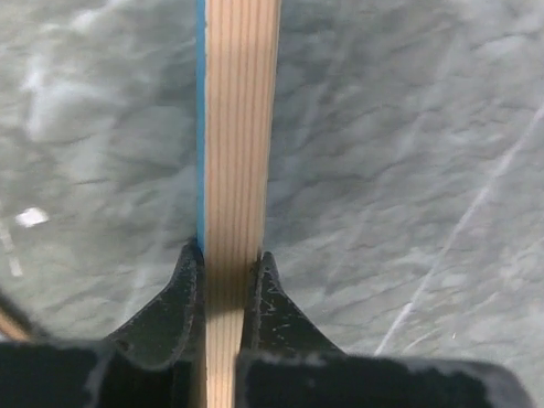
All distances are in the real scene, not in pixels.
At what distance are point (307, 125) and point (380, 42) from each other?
0.030 metres

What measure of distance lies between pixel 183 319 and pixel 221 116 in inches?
1.75

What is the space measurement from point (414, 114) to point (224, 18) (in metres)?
0.073

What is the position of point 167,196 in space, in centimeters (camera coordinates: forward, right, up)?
(13.9, -3.1, 0.2)

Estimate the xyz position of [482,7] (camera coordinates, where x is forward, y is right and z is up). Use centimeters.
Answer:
(13.2, 5.8, 5.4)

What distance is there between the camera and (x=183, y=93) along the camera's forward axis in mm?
124

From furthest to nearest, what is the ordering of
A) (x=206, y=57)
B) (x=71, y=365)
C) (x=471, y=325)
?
1. (x=471, y=325)
2. (x=206, y=57)
3. (x=71, y=365)

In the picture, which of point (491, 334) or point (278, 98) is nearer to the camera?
point (278, 98)

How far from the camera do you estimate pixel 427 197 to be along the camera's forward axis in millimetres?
164

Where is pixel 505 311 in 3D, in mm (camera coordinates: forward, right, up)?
(209, 101, -47)

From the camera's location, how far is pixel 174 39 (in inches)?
4.58

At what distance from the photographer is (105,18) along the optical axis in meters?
0.110

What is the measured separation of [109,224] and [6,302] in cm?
4.2

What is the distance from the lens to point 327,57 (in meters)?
0.129

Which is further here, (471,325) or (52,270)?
(471,325)

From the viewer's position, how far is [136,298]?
155 mm

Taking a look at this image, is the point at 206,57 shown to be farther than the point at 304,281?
No

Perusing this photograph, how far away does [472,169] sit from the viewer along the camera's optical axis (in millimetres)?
162

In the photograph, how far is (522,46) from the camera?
0.142 metres

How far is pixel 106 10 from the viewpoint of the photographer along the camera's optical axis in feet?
0.358

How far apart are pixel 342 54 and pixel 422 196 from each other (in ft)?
0.196

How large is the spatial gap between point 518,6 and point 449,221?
0.072 meters

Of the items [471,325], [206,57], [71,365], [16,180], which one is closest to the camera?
[71,365]
